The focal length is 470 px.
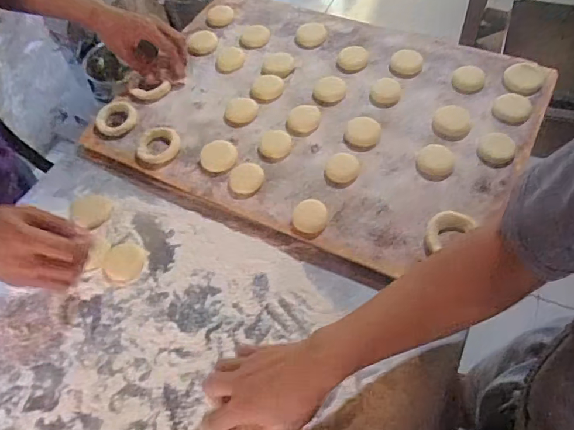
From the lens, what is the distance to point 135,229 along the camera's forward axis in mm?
652

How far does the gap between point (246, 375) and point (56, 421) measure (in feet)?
0.79

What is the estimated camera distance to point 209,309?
58.1cm

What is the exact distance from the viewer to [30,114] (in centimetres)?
184.0

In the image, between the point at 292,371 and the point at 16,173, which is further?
the point at 16,173

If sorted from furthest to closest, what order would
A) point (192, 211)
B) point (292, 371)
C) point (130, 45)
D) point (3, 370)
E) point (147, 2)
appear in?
point (147, 2) > point (130, 45) > point (192, 211) > point (3, 370) > point (292, 371)

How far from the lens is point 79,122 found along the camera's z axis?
1.96m

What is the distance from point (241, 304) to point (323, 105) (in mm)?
326

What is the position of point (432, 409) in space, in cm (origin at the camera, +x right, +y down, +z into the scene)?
(14.9, 20.0, 47.2)

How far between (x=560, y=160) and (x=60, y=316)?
57.5 cm

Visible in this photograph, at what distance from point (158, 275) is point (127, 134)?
246mm

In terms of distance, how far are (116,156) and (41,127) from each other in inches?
54.76

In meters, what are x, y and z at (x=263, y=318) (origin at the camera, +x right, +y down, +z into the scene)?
(-0.028, 0.126, 0.567)

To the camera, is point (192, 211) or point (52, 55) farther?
point (52, 55)

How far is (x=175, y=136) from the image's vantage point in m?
0.71

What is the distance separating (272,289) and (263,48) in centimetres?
43.4

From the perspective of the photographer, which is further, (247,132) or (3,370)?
(247,132)

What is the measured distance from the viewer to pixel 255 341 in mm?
554

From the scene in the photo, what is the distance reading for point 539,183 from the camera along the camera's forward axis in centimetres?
39.6

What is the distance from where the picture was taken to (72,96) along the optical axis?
1.90 m

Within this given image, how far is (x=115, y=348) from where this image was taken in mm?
560

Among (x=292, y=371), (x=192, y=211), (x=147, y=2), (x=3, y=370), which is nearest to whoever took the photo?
(x=292, y=371)

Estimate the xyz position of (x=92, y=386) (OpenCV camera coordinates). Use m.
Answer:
(-0.220, 0.195, 0.540)
